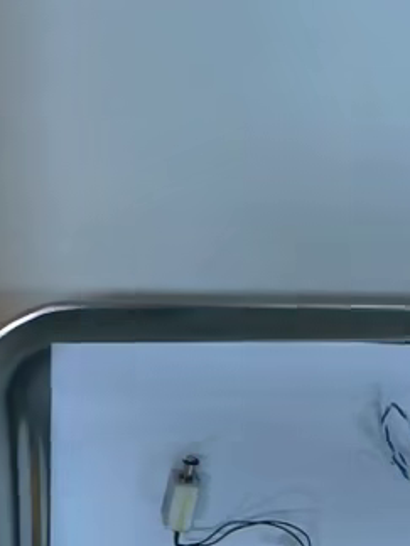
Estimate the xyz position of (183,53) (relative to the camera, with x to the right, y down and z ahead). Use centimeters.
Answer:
(-0.7, -7.0, 21.6)

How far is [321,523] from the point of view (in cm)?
26.7

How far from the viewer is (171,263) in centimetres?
23.2

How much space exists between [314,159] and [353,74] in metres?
0.030

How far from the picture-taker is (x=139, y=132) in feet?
0.722

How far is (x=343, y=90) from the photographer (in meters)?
0.228

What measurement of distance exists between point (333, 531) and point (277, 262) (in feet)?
0.389

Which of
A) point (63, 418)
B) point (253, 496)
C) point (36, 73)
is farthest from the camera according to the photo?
point (253, 496)

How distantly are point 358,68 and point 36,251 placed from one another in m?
0.124

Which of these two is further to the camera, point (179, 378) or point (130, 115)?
point (179, 378)

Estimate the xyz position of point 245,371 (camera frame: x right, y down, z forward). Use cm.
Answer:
(1.5, 3.7, 24.4)

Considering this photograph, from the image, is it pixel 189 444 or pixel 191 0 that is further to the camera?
pixel 189 444

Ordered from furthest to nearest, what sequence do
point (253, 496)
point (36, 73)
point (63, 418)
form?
point (253, 496)
point (63, 418)
point (36, 73)

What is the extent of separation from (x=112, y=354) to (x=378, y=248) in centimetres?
10.4

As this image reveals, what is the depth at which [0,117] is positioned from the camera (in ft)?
0.695

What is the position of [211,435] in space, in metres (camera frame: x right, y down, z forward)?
(0.003, 0.062, 0.248)

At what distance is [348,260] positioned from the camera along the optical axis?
0.797ft

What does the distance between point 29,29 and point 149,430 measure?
14.2 cm

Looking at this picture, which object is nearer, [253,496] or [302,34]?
[302,34]

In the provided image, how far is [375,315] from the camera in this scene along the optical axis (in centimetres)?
21.8

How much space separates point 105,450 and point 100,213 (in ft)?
0.288

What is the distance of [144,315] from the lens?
0.204 metres

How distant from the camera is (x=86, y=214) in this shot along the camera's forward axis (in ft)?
0.733
